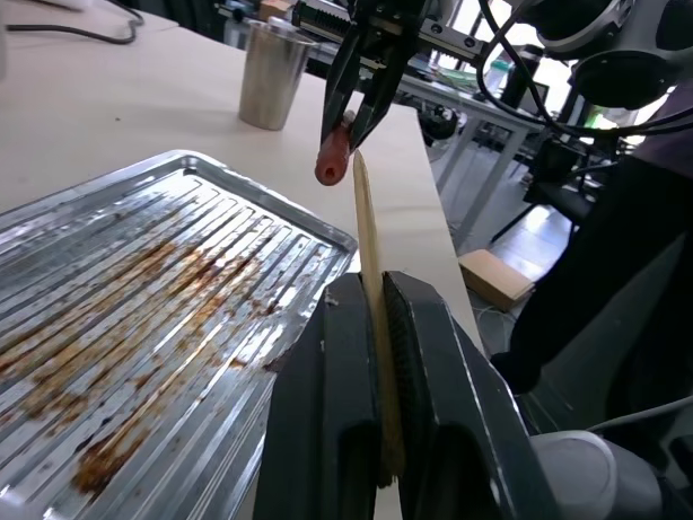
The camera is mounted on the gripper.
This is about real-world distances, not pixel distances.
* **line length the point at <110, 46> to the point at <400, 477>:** 626mm
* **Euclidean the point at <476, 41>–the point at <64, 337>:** 250mm
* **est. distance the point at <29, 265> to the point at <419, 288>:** 181mm
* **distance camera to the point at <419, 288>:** 83mm
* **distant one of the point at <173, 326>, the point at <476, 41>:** the point at <476, 41>
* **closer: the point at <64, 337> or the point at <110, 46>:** the point at <64, 337>
